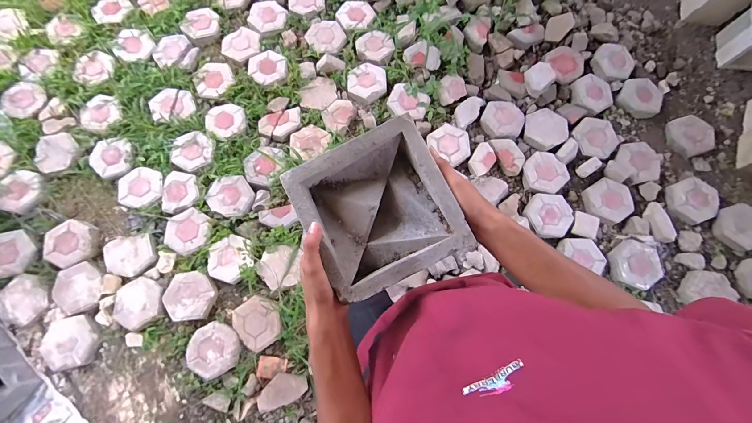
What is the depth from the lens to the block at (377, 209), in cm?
46.1
